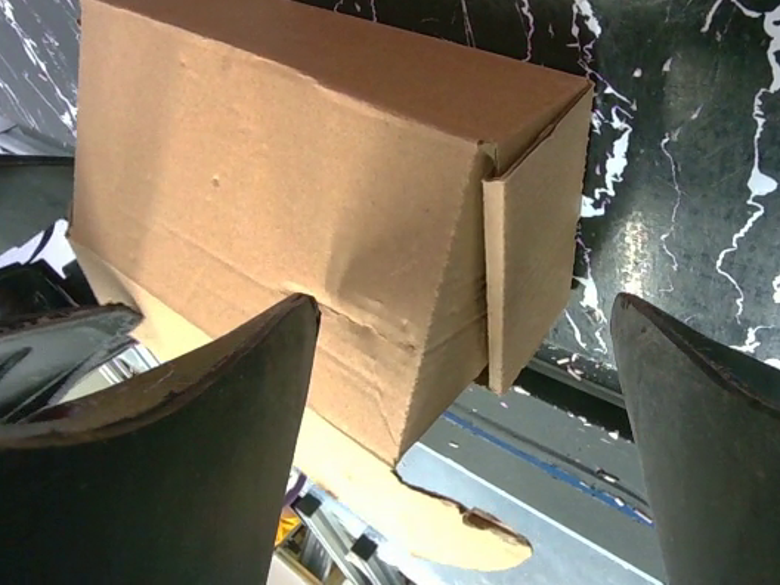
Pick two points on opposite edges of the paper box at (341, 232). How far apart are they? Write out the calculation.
True size ~ 19.3 cm
Edges: (75, 164), (567, 291)
Size in pixels = sqrt((567 - 75)**2 + (291 - 164)**2) = 508 px
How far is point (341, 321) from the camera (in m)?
0.16
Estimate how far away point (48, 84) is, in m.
0.43
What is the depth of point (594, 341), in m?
0.23
